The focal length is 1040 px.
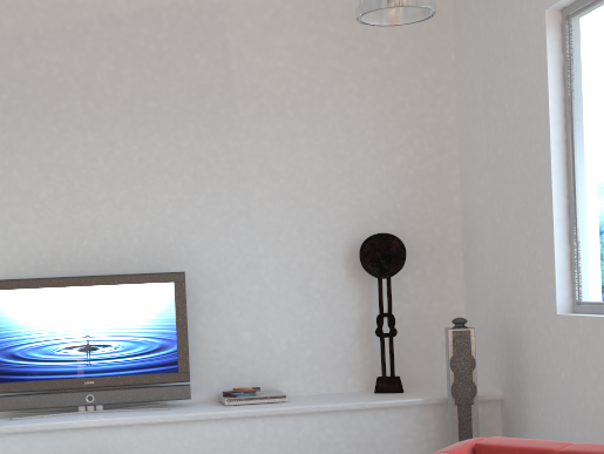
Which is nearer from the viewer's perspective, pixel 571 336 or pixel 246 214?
pixel 571 336

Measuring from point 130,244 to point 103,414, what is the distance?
1.22 m

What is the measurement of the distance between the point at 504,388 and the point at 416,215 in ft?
4.74

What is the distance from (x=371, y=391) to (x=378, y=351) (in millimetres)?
295

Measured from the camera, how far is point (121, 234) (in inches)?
284

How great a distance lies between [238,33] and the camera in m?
7.47

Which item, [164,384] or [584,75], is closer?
[584,75]

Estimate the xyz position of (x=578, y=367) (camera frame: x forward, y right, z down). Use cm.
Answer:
(598, 158, 81)

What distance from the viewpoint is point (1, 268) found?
23.0 ft

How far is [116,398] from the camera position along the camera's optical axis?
6.88 meters

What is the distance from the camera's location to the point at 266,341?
24.2 ft

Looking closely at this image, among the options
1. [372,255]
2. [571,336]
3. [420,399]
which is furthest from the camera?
[372,255]

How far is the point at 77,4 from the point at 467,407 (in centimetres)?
379

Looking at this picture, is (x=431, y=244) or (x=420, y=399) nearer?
(x=420, y=399)

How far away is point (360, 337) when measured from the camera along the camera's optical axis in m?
7.52

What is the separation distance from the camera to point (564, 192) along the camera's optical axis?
6291mm

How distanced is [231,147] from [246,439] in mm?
2074

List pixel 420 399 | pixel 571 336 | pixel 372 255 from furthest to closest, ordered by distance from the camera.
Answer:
pixel 372 255 → pixel 420 399 → pixel 571 336

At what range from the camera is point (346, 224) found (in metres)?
7.55

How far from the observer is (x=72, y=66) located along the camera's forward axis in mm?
7204

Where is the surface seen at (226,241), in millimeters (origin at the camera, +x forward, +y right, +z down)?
(7359, -532, 101)

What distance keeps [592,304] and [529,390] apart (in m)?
0.86

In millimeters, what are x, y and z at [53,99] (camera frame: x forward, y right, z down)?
(7162, -1706, -874)
